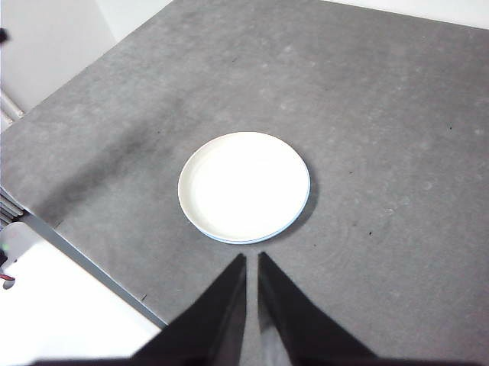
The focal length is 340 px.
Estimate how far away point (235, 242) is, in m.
0.484
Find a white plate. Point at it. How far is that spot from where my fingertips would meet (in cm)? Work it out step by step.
Where the fingertips would meet: pixel (253, 264), depth ≈ 12.3 cm
White plate: pixel (245, 183), depth ≈ 55.4 cm
Forward = object depth - fingertip depth = 55.4 - 12.3 = 43.1 cm
Right of the fingertips ≈ -0.9 cm
Down from the fingertips ≈ -2.7 cm
Total distance = √(forward² + right² + down²) = √(43.1² + (-0.9)² + (-2.7)²) = 43.2 cm
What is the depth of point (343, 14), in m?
0.796
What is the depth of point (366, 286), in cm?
44.3
